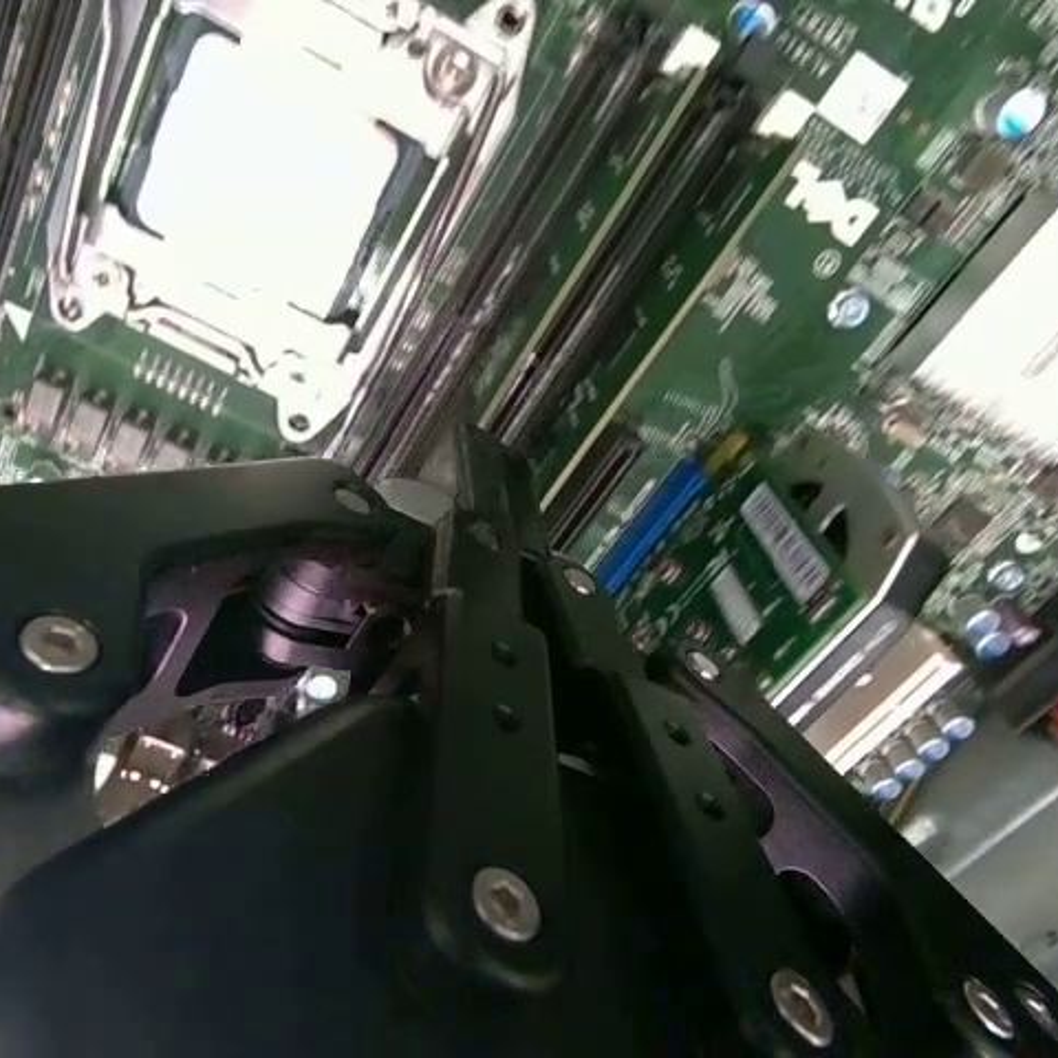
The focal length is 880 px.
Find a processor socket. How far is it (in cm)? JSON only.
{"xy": [281, 177], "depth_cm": 17.1}
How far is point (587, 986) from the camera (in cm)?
6.7
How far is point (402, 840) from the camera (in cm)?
7.2
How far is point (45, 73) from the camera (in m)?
0.168
